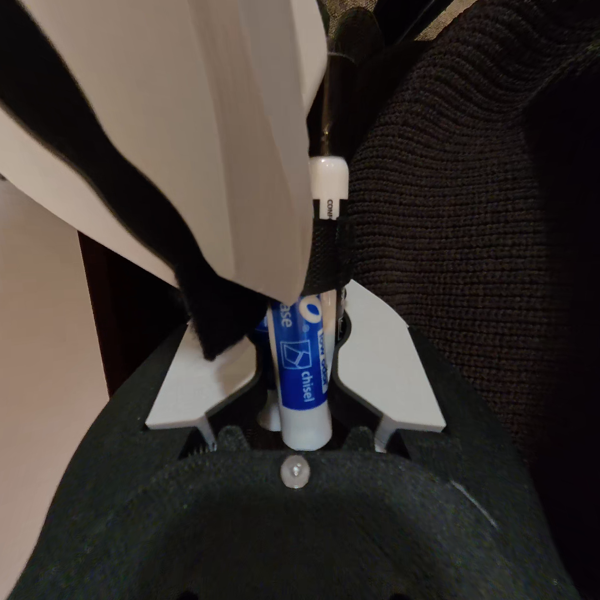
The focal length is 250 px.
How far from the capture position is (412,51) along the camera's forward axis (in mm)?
165

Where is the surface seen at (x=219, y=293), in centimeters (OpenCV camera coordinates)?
(-1.9, -0.1, 6.0)

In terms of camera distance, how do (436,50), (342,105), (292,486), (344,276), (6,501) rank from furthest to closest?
1. (342,105)
2. (436,50)
3. (6,501)
4. (344,276)
5. (292,486)

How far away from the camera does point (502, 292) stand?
113mm

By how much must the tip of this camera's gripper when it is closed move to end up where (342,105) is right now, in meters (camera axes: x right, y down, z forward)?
(0.029, -0.118, 0.020)

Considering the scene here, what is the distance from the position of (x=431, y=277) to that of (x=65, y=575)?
142 mm

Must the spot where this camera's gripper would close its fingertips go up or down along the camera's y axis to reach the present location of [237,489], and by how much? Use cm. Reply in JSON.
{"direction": "down", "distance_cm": 4.5}

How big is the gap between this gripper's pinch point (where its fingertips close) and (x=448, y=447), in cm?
10.3

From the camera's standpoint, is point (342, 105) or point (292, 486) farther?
point (342, 105)

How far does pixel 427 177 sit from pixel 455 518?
13.4cm

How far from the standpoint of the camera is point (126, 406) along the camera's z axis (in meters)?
0.066

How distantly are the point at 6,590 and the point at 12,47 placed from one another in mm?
199

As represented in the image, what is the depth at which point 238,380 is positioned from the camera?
73 mm

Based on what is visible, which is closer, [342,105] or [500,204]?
[500,204]

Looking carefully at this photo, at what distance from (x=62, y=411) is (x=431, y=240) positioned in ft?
0.614

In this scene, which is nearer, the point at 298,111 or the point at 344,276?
the point at 298,111

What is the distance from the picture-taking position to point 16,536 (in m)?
0.110

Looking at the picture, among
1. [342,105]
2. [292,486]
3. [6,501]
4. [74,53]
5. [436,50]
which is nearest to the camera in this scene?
[74,53]

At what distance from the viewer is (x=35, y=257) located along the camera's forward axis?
0.332 feet

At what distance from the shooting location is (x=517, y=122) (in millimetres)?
121

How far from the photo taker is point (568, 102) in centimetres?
10.7

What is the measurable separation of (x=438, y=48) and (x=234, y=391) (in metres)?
0.185

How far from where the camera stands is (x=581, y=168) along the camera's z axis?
10.5cm

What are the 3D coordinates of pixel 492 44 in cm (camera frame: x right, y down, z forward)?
(9.1, -12.0, 11.9)

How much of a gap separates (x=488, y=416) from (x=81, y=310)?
0.152m

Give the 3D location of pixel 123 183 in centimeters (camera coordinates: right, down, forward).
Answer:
(-3.4, -2.2, 4.8)

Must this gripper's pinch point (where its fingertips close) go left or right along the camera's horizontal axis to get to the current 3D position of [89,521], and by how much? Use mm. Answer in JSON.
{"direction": "left", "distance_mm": 37}
